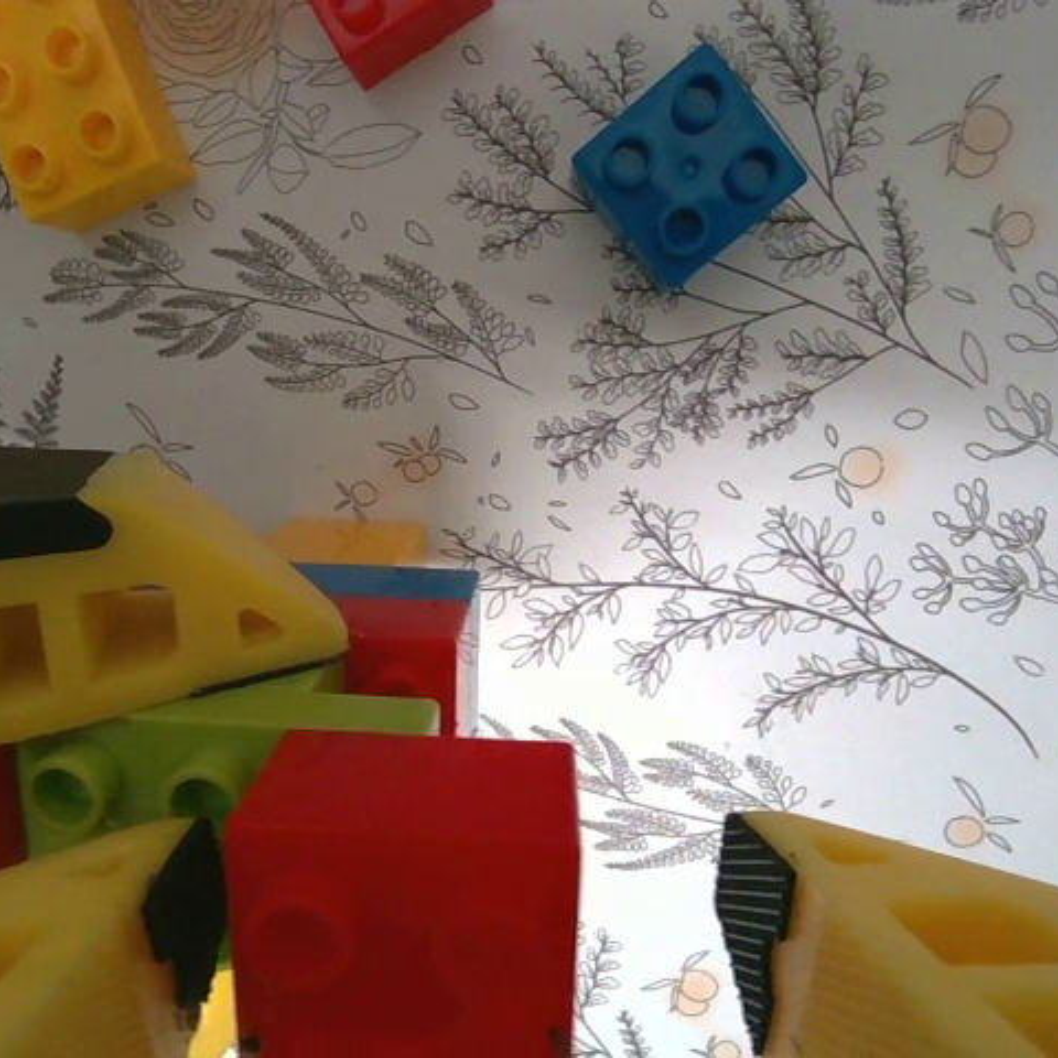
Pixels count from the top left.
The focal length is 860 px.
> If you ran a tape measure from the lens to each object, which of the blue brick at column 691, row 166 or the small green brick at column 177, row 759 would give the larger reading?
the blue brick
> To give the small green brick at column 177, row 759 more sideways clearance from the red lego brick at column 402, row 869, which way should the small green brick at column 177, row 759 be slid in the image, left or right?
left
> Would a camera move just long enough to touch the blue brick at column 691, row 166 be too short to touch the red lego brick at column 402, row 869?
no
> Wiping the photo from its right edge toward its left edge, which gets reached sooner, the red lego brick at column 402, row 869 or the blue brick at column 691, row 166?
the blue brick
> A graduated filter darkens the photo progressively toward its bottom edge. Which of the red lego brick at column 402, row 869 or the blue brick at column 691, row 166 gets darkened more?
the red lego brick
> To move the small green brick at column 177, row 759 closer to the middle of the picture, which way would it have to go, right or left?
right
